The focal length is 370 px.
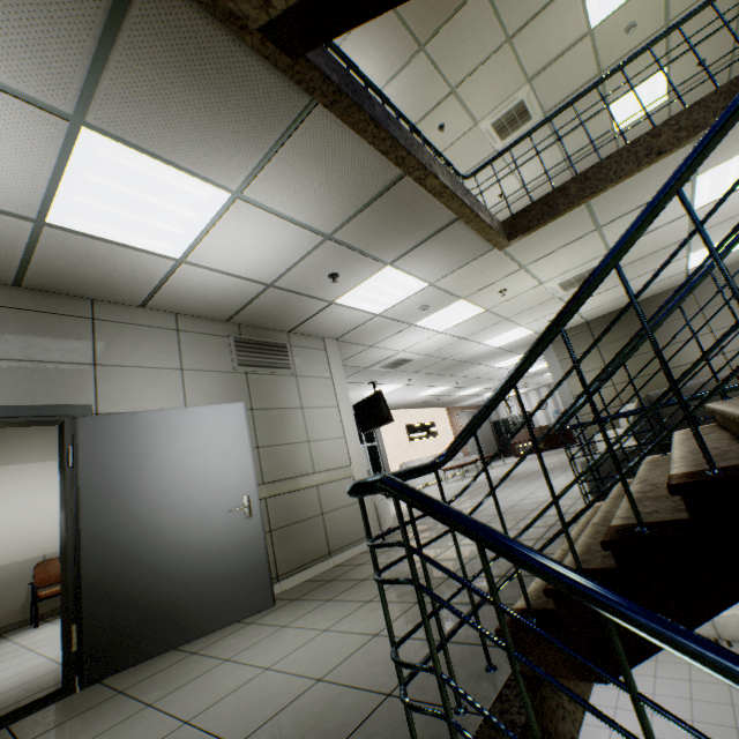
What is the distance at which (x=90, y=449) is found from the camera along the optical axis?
3.18m

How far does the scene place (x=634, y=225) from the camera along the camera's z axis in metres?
1.54

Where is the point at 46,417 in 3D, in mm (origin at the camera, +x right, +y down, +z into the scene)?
(-2743, 407, 3141)

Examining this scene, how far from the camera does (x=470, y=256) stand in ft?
15.5

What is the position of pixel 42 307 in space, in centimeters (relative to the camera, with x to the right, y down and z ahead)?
(-301, -57, 339)

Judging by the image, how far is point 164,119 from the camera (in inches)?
87.9

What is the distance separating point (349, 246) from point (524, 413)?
2787 mm

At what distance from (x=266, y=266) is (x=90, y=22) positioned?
2.22 m

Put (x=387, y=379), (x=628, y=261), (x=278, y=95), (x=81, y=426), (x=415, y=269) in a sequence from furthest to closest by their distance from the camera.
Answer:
1. (x=387, y=379)
2. (x=628, y=261)
3. (x=415, y=269)
4. (x=81, y=426)
5. (x=278, y=95)

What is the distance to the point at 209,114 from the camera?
227cm

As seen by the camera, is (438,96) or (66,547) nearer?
(66,547)

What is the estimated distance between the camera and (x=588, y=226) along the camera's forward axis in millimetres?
4711

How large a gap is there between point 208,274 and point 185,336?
0.97 meters

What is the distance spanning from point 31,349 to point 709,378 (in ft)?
19.4

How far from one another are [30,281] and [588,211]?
19.1 ft

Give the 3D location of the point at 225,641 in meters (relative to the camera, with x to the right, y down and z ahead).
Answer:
(-1.16, 2.20, 2.99)

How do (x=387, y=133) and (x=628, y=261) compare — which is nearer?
(x=387, y=133)

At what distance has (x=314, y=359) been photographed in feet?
19.2

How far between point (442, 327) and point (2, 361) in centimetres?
603

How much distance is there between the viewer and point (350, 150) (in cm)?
276

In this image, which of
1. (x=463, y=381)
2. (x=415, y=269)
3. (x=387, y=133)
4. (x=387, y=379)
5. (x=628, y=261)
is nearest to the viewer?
(x=387, y=133)

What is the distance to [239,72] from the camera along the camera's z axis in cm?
209
